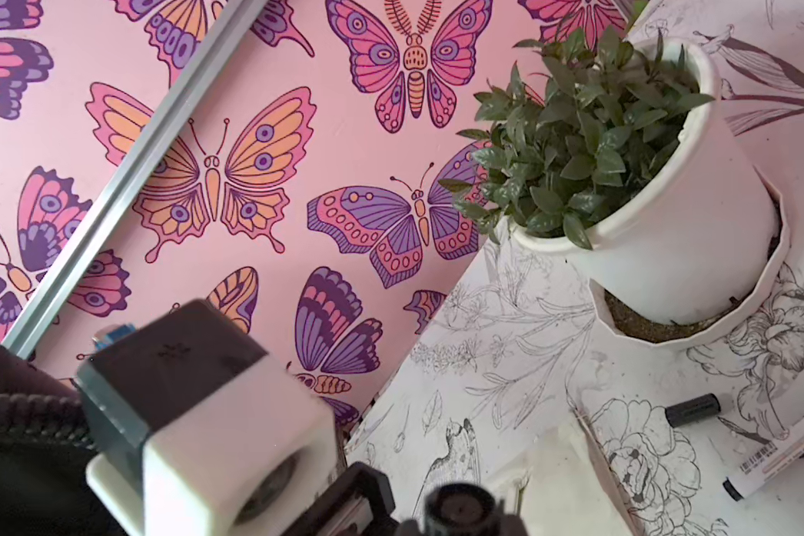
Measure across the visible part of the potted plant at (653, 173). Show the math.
Real span ≈ 21.9 cm
Edge pixels: (492, 88), (773, 237)
Apparent span = sqrt((773 - 492)^2 + (237 - 88)^2) = 318 px
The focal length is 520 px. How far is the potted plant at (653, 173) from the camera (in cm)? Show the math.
Depth = focal length * real span / apparent span = 520 * 21.9 / 318 = 35.8 cm
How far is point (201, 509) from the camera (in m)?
0.09
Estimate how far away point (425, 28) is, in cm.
66.3
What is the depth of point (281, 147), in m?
0.65
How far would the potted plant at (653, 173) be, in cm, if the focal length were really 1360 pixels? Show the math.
Depth = focal length * real span / apparent span = 1360 * 21.9 / 318 = 93.7 cm
